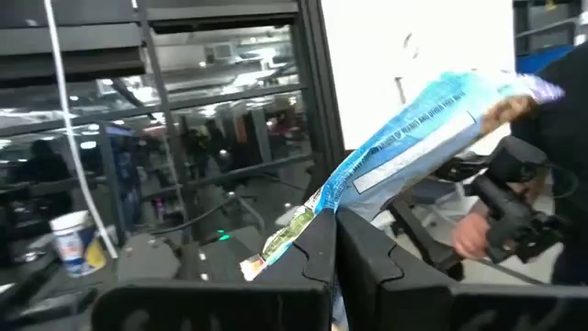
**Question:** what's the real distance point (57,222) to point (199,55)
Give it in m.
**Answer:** 1.76 metres.

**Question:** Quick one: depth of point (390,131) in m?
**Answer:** 0.12 metres.

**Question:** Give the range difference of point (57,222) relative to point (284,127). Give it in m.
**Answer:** -1.68 metres.

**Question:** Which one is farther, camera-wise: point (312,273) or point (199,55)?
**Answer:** Point (199,55).

